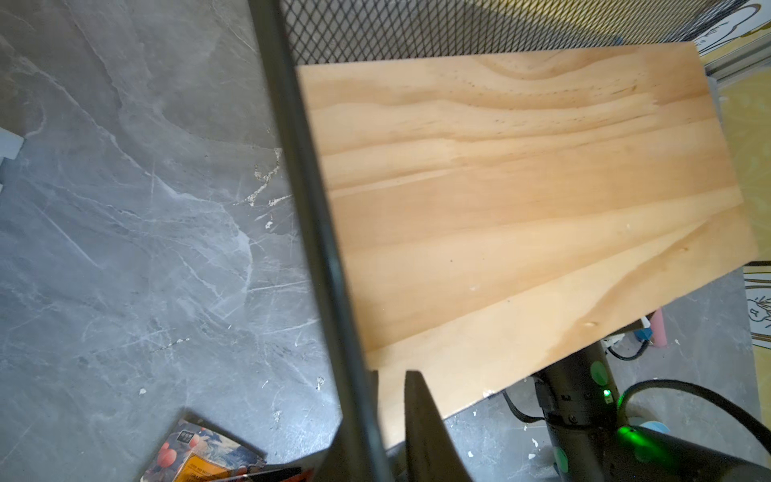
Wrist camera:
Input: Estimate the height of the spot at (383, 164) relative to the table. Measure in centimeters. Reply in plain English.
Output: Its height is 0.0 cm.
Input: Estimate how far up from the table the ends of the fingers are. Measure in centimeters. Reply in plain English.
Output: I'd estimate 1.9 cm.
